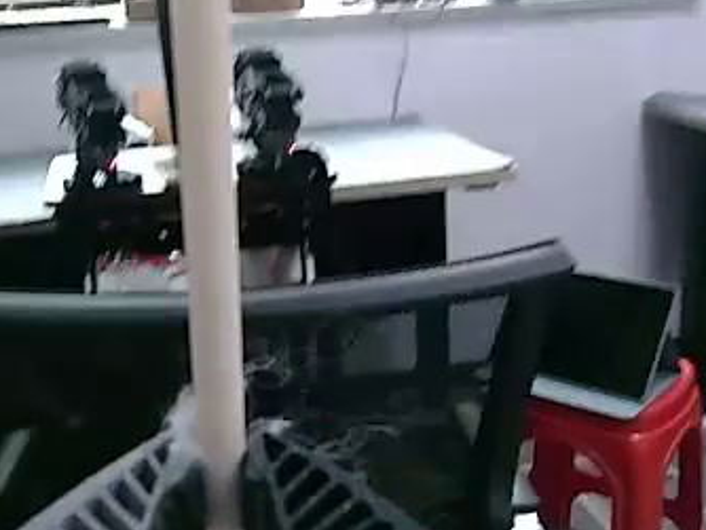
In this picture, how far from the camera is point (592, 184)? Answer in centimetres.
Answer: Point (592, 184) sits about 246.5 centimetres away.
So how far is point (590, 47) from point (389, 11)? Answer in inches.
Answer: Just about 20.2 inches.
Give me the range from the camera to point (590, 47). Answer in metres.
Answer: About 2.373 metres from the camera.
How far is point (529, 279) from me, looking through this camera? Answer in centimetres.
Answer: Close to 65.9 centimetres.
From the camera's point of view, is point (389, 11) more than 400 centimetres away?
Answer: no
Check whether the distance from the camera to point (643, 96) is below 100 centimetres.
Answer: no
